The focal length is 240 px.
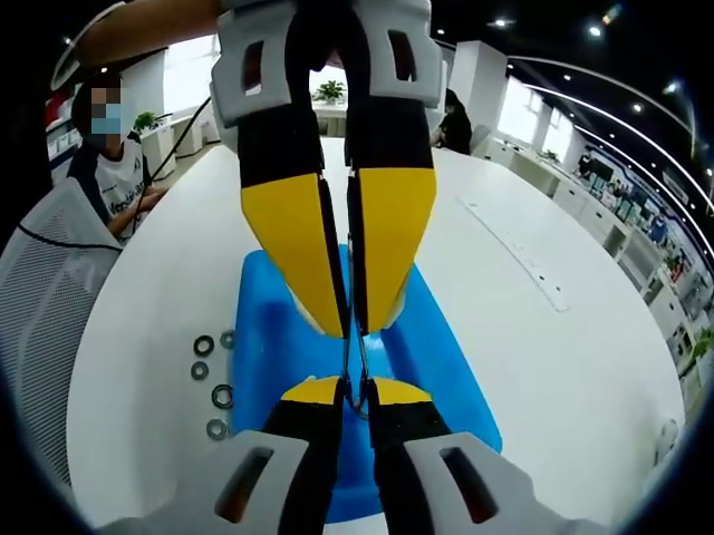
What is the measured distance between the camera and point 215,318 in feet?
0.562

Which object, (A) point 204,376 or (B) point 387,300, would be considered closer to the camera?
(B) point 387,300

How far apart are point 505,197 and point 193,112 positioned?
15.647ft

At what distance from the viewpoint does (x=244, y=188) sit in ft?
0.172

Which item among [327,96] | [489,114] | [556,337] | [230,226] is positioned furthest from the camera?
[489,114]

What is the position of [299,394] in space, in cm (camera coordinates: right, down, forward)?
(-2.4, 4.8, 8.3)

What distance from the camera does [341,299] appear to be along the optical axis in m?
0.067

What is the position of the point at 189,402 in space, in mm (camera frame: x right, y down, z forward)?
(-120, 92, 115)

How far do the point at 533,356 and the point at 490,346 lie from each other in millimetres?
56

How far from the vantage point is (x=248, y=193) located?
2.07 inches

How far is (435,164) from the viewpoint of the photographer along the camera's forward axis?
592mm

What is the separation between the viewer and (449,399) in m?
0.118

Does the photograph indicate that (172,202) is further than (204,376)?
Yes

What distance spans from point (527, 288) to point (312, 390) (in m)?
0.288

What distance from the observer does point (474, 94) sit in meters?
2.846

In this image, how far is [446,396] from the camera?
12.1 centimetres

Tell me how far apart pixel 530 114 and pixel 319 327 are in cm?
595.8
